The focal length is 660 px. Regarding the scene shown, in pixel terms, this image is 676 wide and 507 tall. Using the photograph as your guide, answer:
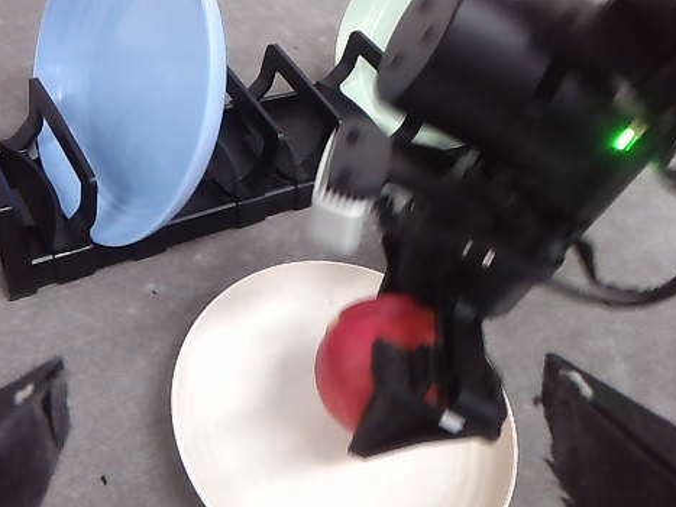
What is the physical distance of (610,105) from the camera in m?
0.253

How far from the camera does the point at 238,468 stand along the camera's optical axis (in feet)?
1.202

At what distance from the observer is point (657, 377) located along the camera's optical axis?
0.500 meters

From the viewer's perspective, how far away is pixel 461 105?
0.851 ft

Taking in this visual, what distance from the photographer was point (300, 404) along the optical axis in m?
0.403

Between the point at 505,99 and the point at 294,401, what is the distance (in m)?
0.229

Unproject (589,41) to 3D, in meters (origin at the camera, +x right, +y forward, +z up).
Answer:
(0.092, 0.243, 0.078)

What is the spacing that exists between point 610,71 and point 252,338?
10.19 inches

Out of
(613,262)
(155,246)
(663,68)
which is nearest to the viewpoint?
(663,68)

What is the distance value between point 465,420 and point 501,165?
10.9cm

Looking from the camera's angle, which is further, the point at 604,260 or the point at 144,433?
the point at 604,260

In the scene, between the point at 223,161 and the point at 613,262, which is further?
the point at 613,262

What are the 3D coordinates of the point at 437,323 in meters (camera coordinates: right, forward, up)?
(0.047, 0.314, -0.033)

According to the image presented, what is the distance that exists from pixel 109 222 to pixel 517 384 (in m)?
0.294

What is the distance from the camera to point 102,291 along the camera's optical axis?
42.0 centimetres

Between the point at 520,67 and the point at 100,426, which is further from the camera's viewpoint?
the point at 100,426

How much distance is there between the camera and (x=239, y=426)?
382mm

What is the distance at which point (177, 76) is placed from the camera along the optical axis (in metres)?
0.387

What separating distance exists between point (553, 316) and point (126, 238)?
0.319 meters

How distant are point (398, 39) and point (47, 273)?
263 mm

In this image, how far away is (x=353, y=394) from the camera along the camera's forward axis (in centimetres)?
32.5

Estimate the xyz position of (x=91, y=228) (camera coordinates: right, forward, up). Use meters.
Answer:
(-0.154, 0.404, 0.016)

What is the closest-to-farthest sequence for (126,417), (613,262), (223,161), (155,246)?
1. (126,417)
2. (155,246)
3. (223,161)
4. (613,262)
